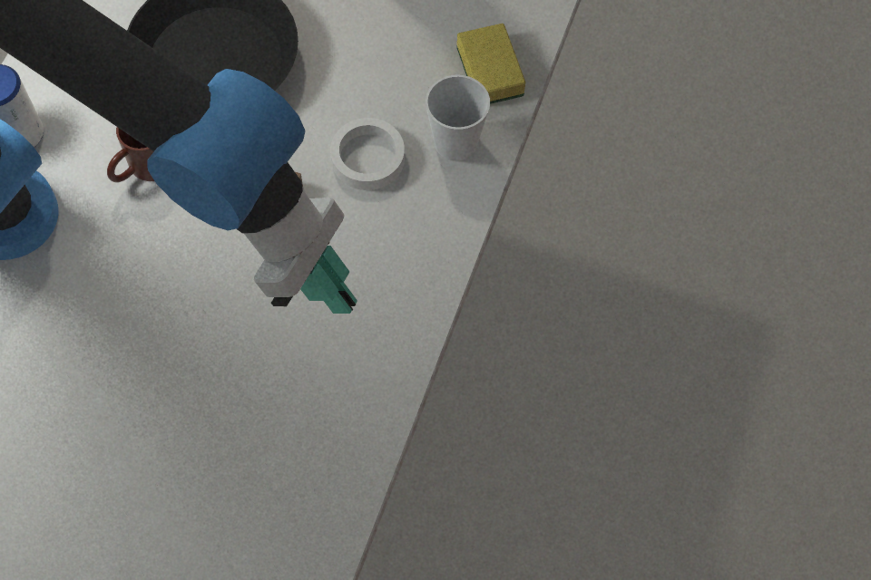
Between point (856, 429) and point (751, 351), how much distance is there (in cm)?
24.5

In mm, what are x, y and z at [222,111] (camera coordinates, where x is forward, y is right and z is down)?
(1145, -187, -158)

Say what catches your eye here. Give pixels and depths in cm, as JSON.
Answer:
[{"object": "sponge", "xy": [492, 62], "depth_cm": 179.8}]

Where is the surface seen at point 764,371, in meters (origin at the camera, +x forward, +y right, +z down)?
(2.536, 0.642, 0.159)

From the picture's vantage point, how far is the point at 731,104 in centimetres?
279.9

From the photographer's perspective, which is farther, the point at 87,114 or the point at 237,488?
the point at 87,114

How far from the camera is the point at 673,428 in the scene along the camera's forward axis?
2484mm

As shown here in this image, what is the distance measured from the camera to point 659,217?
2679mm

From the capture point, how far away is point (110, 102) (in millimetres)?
1142

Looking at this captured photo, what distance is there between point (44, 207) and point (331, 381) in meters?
0.442

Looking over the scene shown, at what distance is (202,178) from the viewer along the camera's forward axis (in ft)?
3.676

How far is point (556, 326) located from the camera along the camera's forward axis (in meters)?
2.571

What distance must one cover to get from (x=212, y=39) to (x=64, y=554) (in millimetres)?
747

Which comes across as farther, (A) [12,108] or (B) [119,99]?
(A) [12,108]

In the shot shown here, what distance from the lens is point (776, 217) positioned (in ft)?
8.797

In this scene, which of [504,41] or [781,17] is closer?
[504,41]

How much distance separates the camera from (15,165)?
1592 mm

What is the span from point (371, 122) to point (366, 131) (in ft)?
0.062
